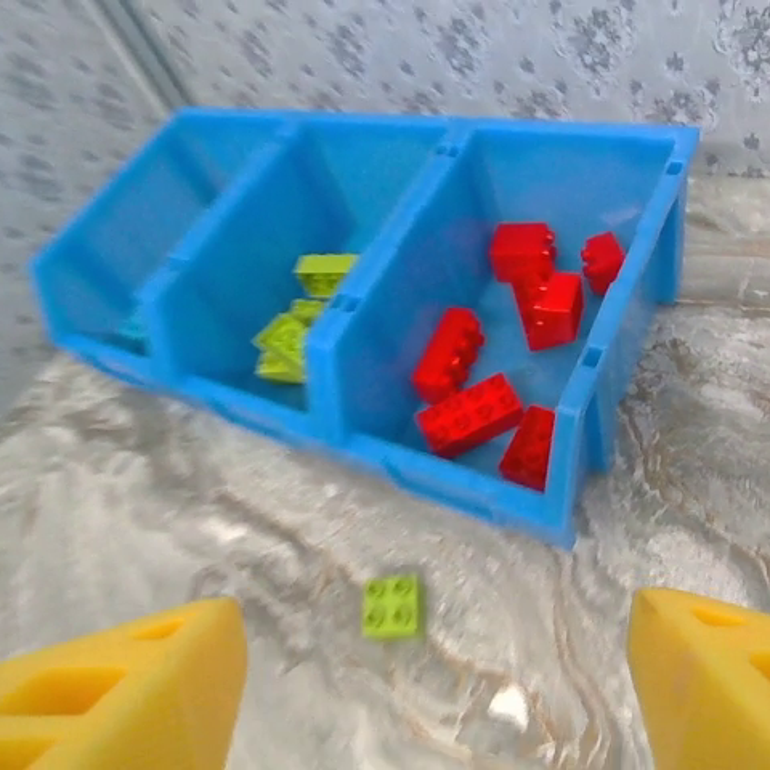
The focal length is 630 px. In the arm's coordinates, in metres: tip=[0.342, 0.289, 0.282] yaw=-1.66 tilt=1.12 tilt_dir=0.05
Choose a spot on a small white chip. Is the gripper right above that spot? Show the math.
Small white chip: at (510, 701)
Spot straight below the gripper: below the image
Gap right in the image: about -0.038 m
Gap up in the image: about 0.040 m
Image right, in the arm's axes = (cos(yaw), sin(yaw)) = (cos(-1.66), sin(-1.66)) = (-0.089, -0.996)
Image up, in the arm's axes = (-sin(yaw), cos(yaw)) = (0.996, -0.089)
Move = gap right * image right + gap up * image up = -0.038 * (-0.089, -0.996) + 0.040 * (0.996, -0.089) = (0.043, 0.034) m
Target = tip + move = (0.342, 0.289) + (0.043, 0.034) = (0.385, 0.323) m
Length of the move = sqrt(0.043^2 + 0.034^2) = 0.055 m
Lined up (within 0.02 m)? 0.055 >= 0.02, so no
